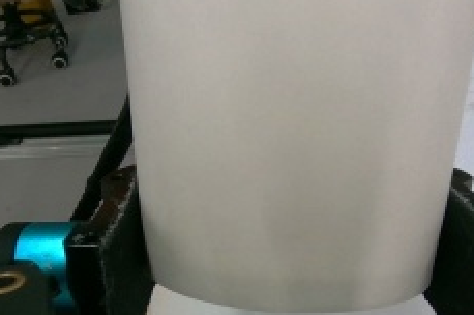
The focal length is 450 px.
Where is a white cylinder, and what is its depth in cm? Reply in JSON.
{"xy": [299, 69], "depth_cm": 6.7}
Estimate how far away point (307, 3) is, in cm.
6.4
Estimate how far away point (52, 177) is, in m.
1.321
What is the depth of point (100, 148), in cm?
141.3
